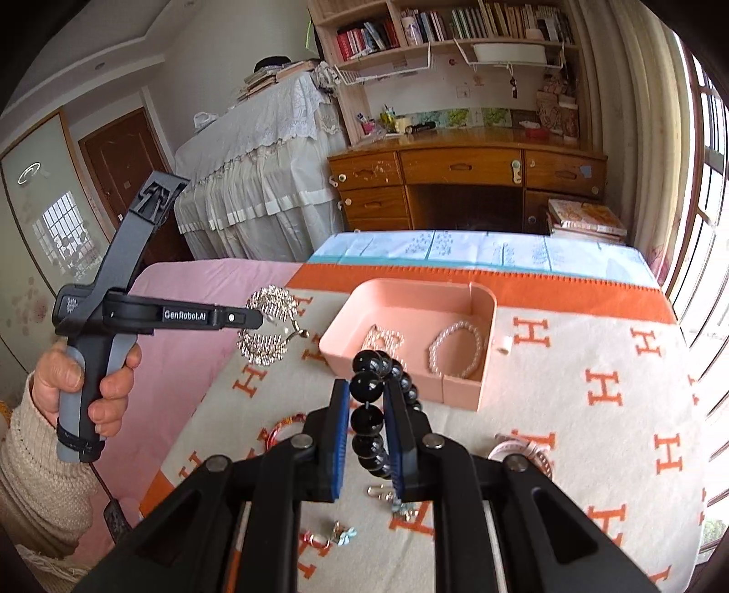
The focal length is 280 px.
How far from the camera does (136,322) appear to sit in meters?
0.121

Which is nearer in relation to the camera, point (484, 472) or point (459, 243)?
point (484, 472)

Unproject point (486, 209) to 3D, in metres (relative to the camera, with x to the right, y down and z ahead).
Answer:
(0.638, -0.554, 1.300)

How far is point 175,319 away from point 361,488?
0.206 metres

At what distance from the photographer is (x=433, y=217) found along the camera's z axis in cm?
135.4

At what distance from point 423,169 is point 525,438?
105.8 centimetres

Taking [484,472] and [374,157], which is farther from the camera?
[374,157]

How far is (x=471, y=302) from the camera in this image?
320 millimetres

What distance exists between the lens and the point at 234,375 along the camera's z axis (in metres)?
0.367

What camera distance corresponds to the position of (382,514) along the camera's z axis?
19.6 cm

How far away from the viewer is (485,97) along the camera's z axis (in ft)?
3.353

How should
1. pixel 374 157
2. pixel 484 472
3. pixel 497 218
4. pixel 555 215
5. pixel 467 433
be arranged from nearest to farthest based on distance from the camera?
pixel 484 472 → pixel 467 433 → pixel 555 215 → pixel 374 157 → pixel 497 218

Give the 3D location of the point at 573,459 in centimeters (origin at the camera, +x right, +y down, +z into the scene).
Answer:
(18.9, 13.1, 17.4)

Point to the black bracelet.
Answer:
[369, 418]

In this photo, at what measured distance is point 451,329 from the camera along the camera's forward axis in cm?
32.1

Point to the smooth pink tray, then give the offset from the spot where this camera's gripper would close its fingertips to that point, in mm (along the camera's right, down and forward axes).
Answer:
(483, 365), offset (110, 12, 114)

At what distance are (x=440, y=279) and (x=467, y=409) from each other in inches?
8.37

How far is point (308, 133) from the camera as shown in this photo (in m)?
1.131

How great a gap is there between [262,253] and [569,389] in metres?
1.661
